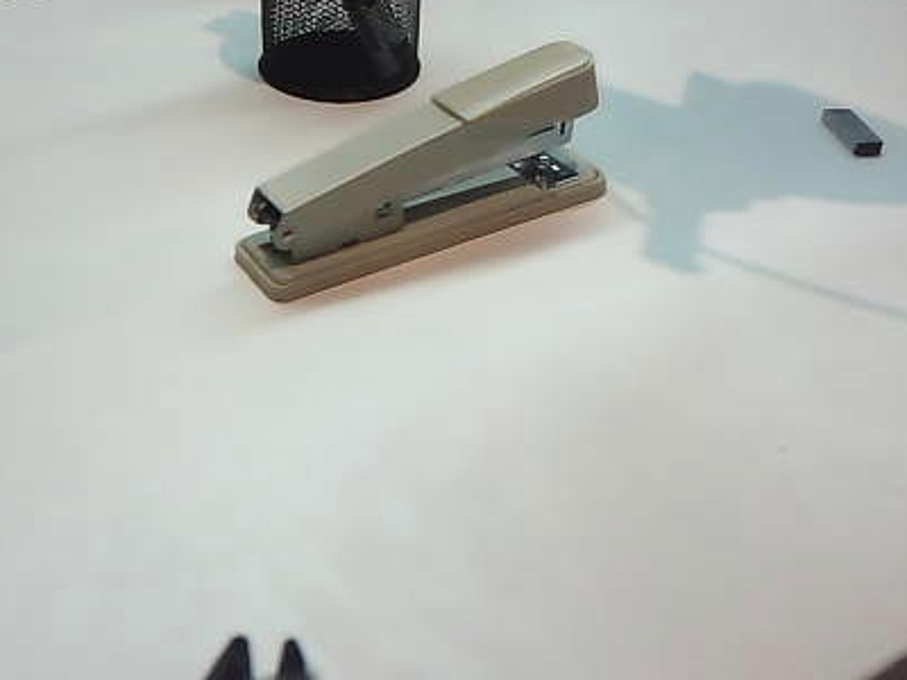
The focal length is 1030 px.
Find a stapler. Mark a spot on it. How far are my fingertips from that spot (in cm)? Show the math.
Where the fingertips would meet: pixel (261, 678), depth ≈ 9.5 cm
Stapler: pixel (422, 162), depth ≈ 37.8 cm
Forward = object depth - fingertip depth = 37.8 - 9.5 = 28.3 cm
Right of the fingertips ≈ 3.2 cm
Down from the fingertips ≈ -7.6 cm
Total distance = √(forward² + right² + down²) = √(28.3² + 3.2² + (-7.6)²) = 29.5 cm
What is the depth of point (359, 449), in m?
0.308
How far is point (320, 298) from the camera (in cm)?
36.9
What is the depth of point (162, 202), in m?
0.421
